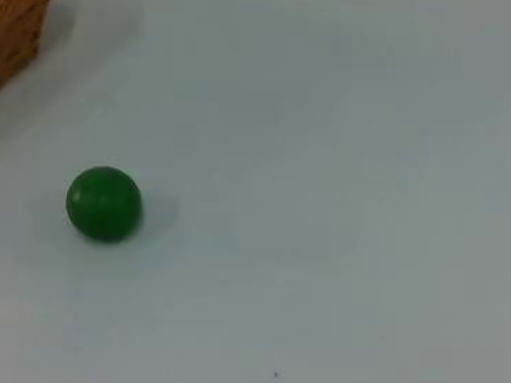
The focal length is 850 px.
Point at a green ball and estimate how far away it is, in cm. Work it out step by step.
Pixel: (103, 204)
Edge pixels: (104, 166), (104, 243)
Size in the image = 243 − 166 = 77 px
Actual size ≈ 4.5 cm
Depth = focal length × actual size / size in the image = 850 × 4.5 / 77 = 49.7 cm
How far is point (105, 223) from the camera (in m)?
0.492
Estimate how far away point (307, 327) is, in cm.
47.1
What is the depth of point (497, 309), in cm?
47.4
